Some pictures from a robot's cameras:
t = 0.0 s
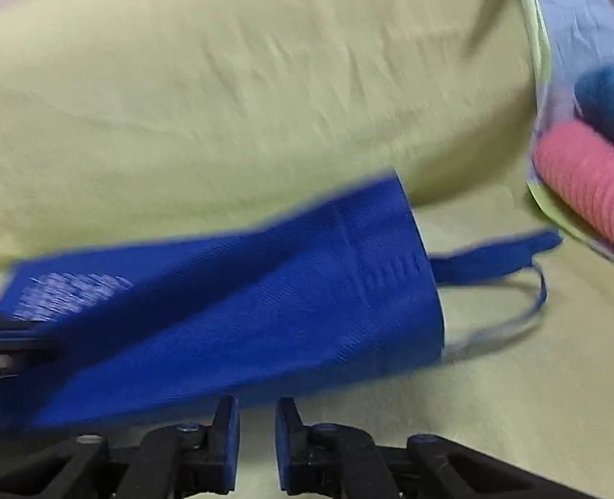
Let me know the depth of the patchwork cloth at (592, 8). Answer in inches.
17.0
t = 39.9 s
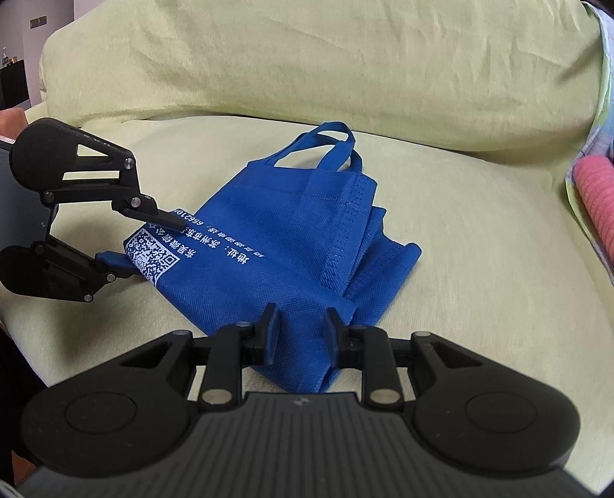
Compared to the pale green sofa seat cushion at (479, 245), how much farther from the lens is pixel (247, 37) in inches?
7.0
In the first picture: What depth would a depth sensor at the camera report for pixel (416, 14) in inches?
18.6
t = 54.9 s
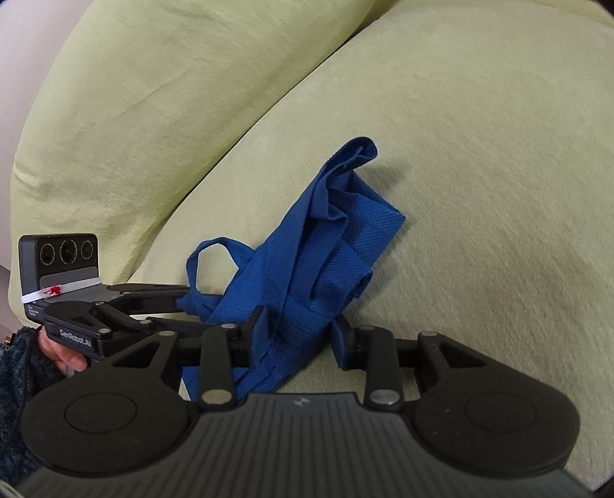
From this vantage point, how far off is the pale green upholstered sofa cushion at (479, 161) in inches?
4.9
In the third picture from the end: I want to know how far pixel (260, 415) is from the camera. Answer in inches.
9.2
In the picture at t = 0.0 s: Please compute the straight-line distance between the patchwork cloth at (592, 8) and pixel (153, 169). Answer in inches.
23.9
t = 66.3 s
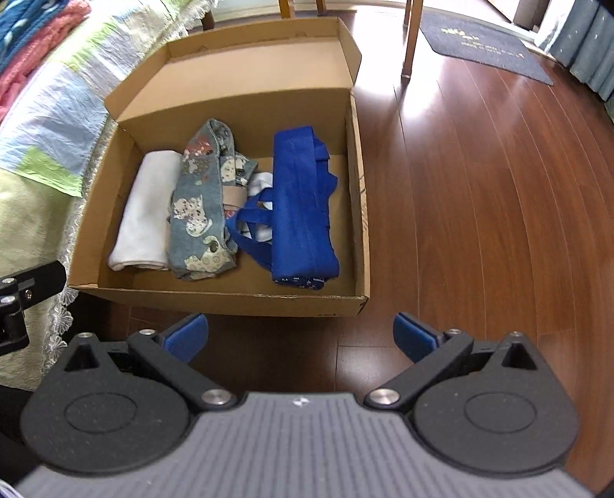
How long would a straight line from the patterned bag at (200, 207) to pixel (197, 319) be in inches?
10.9
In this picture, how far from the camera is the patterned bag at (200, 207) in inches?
14.1
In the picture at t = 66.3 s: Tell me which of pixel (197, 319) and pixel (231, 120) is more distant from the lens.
pixel (231, 120)
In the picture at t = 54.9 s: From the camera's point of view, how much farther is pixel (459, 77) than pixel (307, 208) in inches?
1.1
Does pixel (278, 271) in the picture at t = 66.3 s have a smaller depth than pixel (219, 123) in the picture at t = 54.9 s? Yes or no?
Yes.
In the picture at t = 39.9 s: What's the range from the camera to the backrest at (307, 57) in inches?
15.8
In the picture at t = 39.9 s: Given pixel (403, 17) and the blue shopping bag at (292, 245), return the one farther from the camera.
pixel (403, 17)
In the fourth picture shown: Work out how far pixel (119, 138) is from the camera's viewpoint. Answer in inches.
14.4
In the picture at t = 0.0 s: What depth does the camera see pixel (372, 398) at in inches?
9.3
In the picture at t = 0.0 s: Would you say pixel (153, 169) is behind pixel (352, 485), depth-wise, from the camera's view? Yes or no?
Yes.
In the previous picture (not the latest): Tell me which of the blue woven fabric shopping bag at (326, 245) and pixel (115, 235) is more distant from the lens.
pixel (115, 235)
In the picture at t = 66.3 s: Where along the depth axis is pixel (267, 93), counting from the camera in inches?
13.2
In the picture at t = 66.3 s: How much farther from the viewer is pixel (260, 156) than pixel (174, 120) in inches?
3.0
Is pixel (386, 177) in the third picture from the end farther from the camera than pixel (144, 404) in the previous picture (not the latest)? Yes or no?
Yes.
